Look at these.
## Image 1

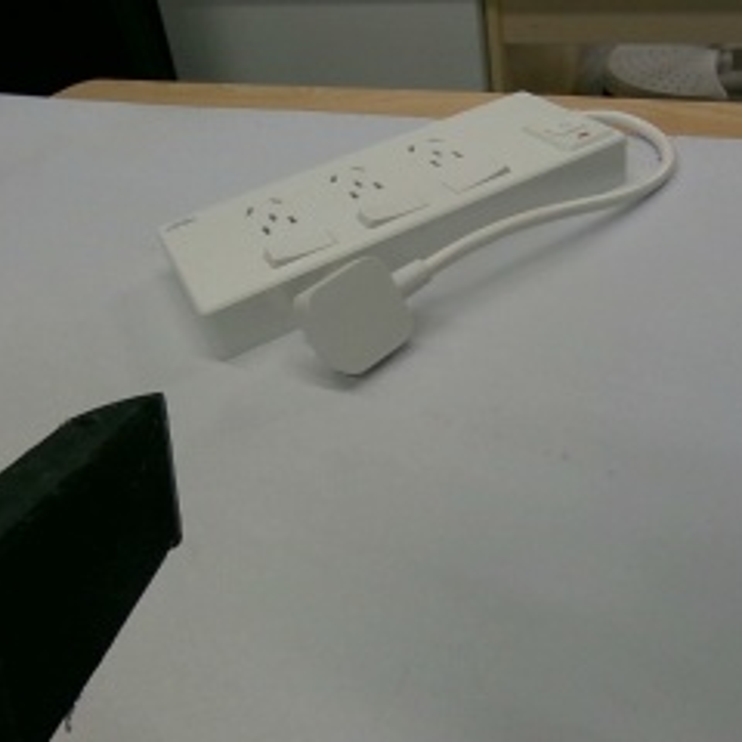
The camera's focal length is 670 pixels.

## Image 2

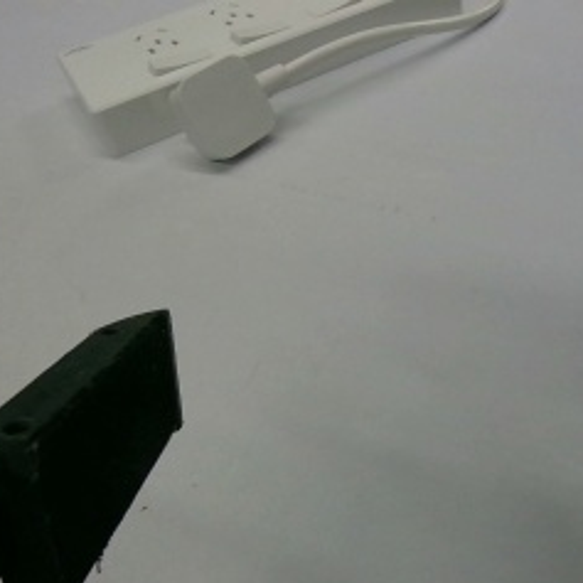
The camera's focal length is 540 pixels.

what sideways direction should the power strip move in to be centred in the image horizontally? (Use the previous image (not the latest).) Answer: Left
